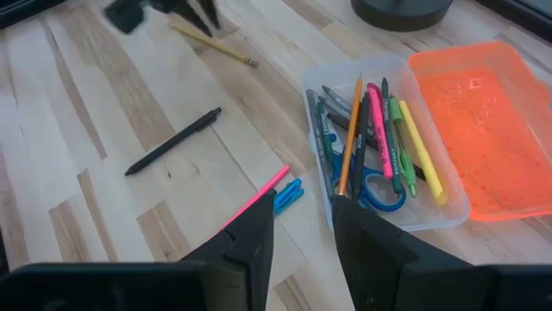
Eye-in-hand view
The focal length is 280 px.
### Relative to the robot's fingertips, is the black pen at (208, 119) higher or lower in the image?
The black pen at (208, 119) is higher in the image.

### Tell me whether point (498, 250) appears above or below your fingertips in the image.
In the image, point (498, 250) is below the fingertips.

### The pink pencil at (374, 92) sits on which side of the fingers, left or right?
Relative to the gripper, the pink pencil at (374, 92) is on the right.

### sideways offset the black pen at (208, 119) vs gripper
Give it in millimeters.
The lateral move that lines the hand up with the black pen at (208, 119) is 102 millimeters to the left.

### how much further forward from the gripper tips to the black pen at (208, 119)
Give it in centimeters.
In the gripper's forward direction, the gap from the tips to the black pen at (208, 119) measures 26.8 centimeters.

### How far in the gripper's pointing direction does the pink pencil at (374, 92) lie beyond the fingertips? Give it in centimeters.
The axial distance from the jaws to the pink pencil at (374, 92) is 26.3 centimeters.

